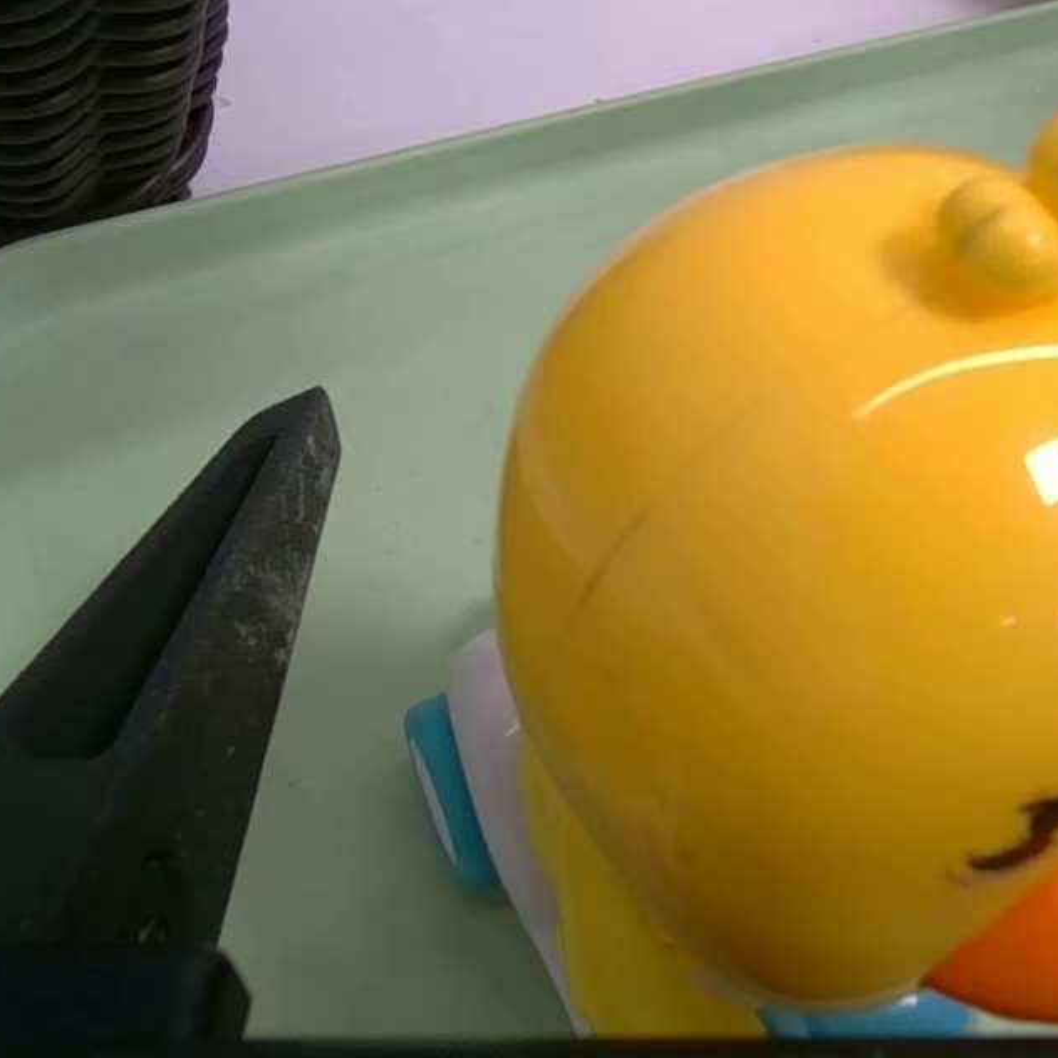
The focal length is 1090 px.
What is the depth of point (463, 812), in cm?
13.4
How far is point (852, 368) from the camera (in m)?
0.06
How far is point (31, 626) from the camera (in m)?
0.16
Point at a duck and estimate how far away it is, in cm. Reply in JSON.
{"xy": [867, 572], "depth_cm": 5.5}
